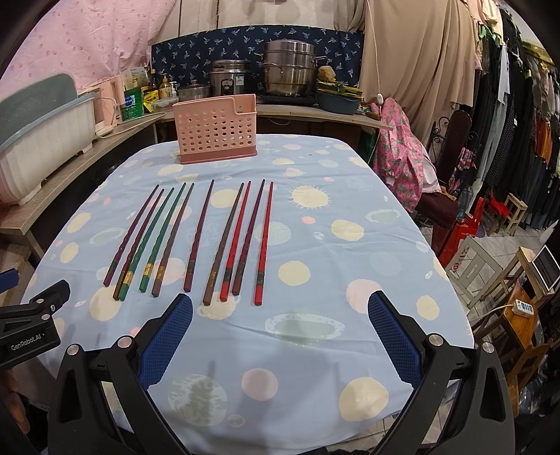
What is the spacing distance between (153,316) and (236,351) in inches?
3.74

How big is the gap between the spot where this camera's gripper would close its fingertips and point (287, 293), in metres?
0.093

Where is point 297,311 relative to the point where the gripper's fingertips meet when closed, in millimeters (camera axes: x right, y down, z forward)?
(14, 38, 74)

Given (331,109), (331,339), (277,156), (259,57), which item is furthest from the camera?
(259,57)

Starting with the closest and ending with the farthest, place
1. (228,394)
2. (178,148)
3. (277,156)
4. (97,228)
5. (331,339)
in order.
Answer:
(228,394)
(331,339)
(97,228)
(277,156)
(178,148)

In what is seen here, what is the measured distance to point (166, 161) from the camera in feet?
1.534

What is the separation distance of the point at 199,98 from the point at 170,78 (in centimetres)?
50.0

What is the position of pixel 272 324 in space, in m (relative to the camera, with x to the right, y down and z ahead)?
(-0.008, 0.084, 0.192)

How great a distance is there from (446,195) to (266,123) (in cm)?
109.0

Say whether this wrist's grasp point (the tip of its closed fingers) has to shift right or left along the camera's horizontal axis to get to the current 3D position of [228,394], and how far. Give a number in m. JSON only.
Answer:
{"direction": "left", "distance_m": 0.044}

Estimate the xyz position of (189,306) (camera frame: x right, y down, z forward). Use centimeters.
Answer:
(-5.0, 3.9, 10.7)

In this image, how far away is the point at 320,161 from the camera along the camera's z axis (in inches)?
18.52

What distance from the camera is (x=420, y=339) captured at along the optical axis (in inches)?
2.61

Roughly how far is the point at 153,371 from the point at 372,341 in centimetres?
18.6

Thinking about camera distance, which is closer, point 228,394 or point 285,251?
point 228,394

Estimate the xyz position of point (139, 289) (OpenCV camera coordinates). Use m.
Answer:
(-0.165, 0.063, 0.206)

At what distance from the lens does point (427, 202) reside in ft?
3.102

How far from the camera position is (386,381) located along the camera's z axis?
0.145 meters

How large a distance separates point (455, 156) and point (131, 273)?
163.5cm

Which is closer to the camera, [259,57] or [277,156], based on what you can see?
[277,156]

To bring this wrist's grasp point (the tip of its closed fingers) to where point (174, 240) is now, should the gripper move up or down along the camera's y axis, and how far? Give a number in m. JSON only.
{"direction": "up", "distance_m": 0.029}

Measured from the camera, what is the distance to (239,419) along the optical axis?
12.2 centimetres

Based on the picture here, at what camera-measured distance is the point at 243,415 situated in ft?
0.410

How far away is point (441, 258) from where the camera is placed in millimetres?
1097

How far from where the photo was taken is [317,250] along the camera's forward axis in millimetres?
266

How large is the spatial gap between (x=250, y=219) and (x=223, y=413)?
0.246m

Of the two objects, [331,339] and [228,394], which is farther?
[331,339]
